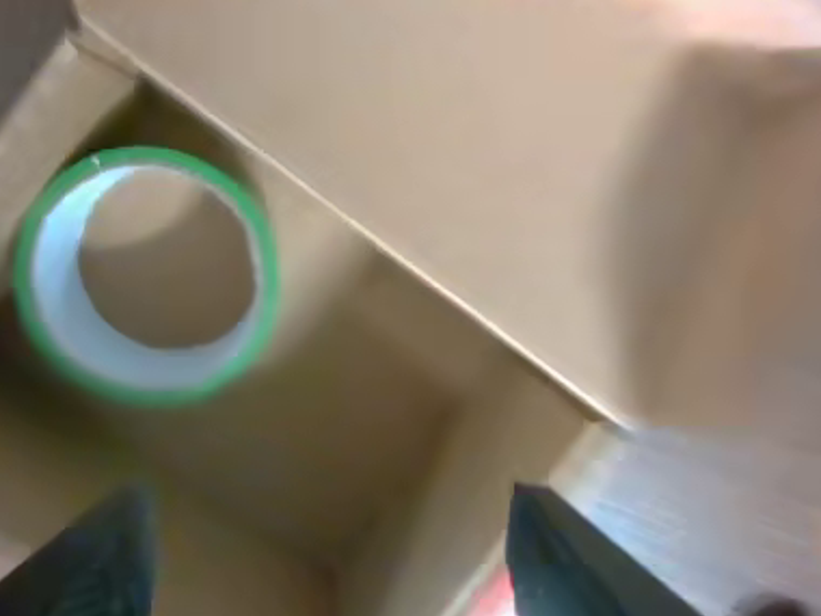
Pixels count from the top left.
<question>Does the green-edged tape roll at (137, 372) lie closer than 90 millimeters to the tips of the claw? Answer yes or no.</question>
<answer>no</answer>
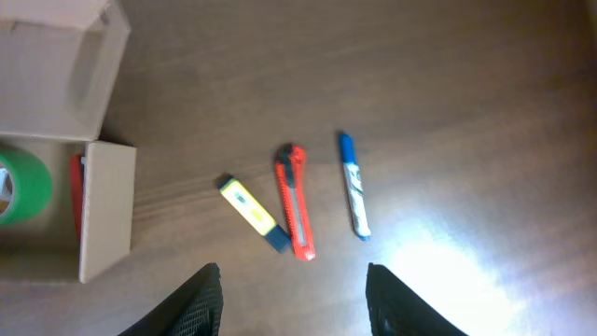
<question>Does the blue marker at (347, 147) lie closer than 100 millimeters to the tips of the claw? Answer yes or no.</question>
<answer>no</answer>
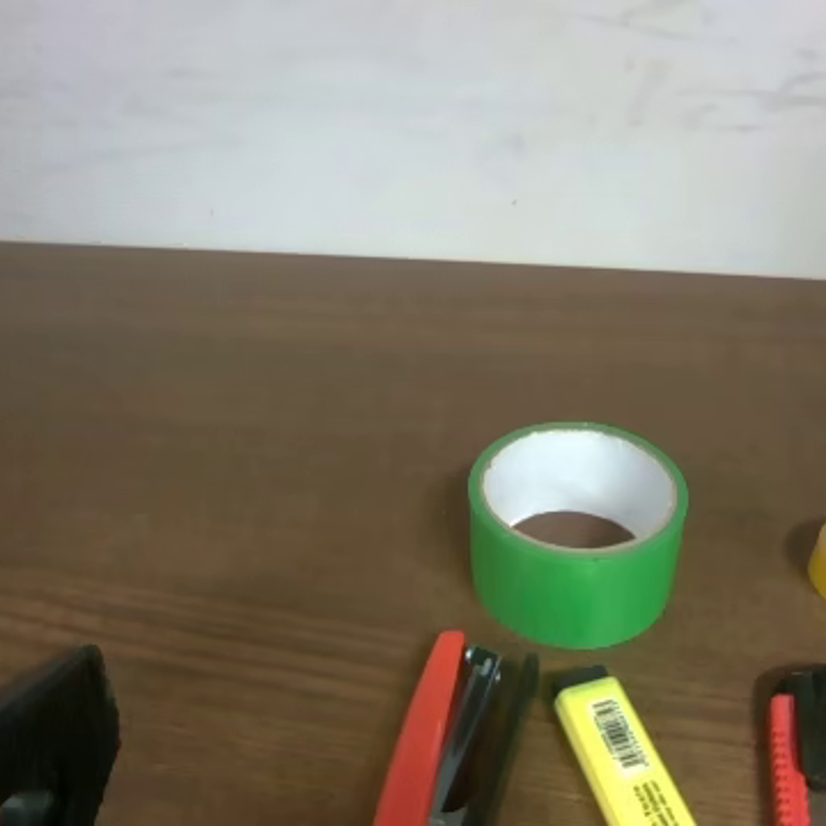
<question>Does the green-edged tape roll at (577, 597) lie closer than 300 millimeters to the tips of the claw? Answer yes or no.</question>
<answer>yes</answer>
